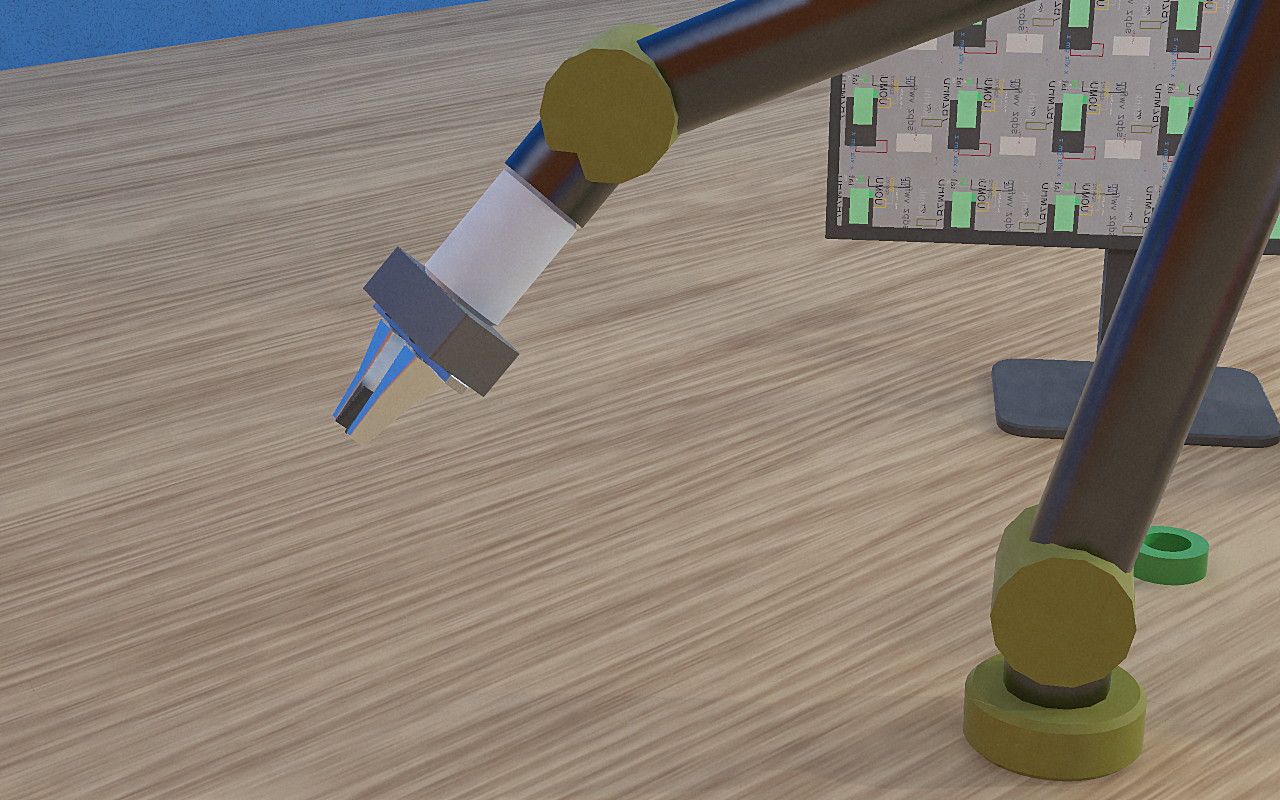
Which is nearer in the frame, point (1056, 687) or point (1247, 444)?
point (1056, 687)

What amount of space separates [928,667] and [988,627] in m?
0.072

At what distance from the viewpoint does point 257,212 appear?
2293mm

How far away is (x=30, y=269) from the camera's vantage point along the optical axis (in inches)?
82.02

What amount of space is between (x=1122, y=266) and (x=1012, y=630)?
2.056 feet

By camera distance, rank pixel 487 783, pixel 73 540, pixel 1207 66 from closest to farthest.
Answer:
pixel 487 783 < pixel 73 540 < pixel 1207 66

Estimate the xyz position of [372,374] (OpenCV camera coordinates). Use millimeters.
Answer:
(-154, -15, 1224)

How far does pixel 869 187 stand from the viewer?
168.5cm

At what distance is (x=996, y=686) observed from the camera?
118.8 centimetres

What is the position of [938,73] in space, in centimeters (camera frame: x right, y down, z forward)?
(23.2, -25.4, 164.8)

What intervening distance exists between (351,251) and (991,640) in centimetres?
101.9

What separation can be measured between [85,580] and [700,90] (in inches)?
21.50

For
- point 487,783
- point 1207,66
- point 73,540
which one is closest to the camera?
point 487,783

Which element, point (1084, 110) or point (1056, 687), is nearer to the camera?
point (1056, 687)

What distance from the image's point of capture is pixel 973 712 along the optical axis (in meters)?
1.180

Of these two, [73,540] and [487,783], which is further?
[73,540]

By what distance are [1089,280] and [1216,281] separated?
1006 mm

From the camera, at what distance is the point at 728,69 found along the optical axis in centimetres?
115.1

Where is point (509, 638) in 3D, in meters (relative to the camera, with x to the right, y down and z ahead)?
(-0.081, 0.148, 1.321)

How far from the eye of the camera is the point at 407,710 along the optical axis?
1.232 m

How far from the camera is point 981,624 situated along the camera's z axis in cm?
134.3

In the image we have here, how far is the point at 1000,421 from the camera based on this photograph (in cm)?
166.9

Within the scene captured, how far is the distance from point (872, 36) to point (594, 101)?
0.161 m
